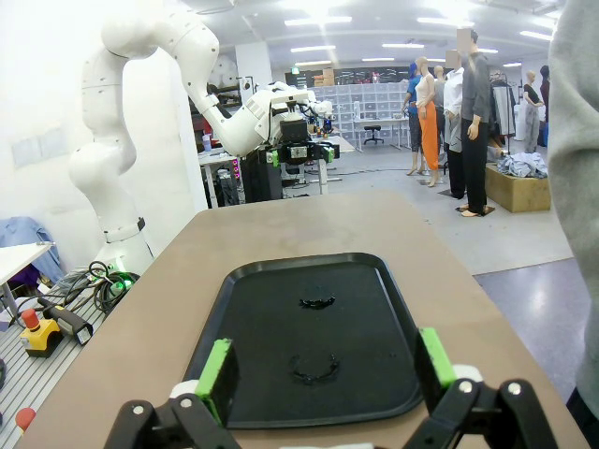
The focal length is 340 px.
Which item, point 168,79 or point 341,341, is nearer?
point 341,341

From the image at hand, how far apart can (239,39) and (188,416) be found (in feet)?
18.367

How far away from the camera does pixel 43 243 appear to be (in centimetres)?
94.0

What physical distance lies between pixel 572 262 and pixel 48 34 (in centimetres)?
404.4

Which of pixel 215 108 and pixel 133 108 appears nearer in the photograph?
pixel 215 108

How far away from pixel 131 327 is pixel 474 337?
0.482 meters

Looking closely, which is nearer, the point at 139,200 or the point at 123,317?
the point at 123,317

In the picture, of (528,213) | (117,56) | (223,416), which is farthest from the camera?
(528,213)

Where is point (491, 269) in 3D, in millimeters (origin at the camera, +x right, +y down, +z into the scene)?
(1370, 246, 2113)

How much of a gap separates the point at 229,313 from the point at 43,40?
225.3 centimetres

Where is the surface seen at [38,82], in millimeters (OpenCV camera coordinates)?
(-1684, -986, 1524)

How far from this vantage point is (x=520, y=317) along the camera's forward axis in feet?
5.260

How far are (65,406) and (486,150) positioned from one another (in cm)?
353.4

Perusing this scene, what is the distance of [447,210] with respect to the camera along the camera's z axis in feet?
10.643

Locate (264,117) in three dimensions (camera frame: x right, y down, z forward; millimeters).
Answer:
(-76, -254, 687)

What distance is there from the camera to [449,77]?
326.1 centimetres

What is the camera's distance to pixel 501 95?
364.8cm

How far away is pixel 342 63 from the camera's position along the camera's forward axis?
5276 mm

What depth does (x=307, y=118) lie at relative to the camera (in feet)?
2.239

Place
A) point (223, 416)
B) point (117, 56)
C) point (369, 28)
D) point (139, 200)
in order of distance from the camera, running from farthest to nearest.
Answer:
point (369, 28)
point (139, 200)
point (117, 56)
point (223, 416)

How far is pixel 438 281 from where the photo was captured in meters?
0.484

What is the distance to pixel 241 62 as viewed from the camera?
5072 millimetres

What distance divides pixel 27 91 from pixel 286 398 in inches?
95.89
